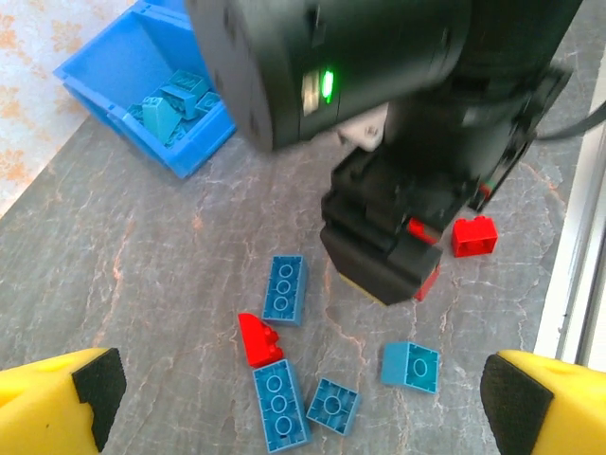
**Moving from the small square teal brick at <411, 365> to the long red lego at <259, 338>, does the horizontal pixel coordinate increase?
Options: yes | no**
no

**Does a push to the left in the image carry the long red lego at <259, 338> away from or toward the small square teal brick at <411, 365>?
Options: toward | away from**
away from

